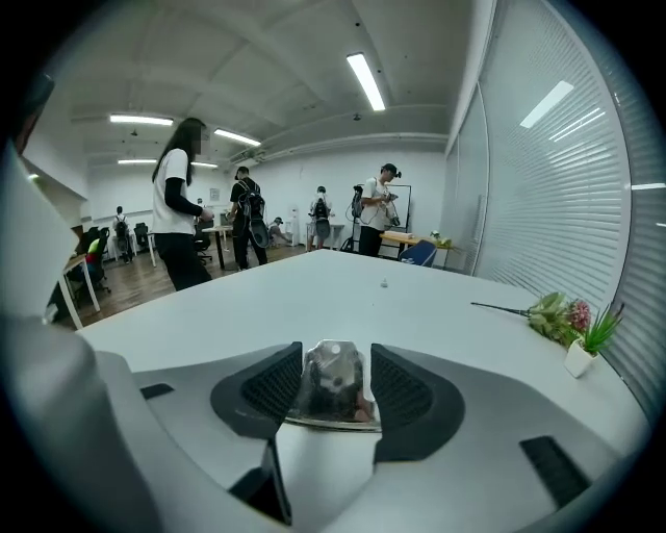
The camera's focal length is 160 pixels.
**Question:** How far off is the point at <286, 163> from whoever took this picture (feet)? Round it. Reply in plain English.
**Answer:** The distance from the camera to the point at <286, 163> is 14 ft.

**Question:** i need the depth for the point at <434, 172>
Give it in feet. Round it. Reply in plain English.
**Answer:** From the lens, the point at <434, 172> is about 9 ft away.

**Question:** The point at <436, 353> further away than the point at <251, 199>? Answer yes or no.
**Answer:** no

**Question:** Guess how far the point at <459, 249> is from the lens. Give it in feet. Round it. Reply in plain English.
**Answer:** From where the picture was taken, the point at <459, 249> is about 5 ft away.

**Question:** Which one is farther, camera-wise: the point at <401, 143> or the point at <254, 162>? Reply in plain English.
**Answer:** As for the point at <401, 143> and the point at <254, 162>, the farther away is the point at <254, 162>.

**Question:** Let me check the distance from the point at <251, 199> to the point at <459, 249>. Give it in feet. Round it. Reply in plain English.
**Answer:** As the crow flies, the point at <251, 199> to the point at <459, 249> is 9 ft.

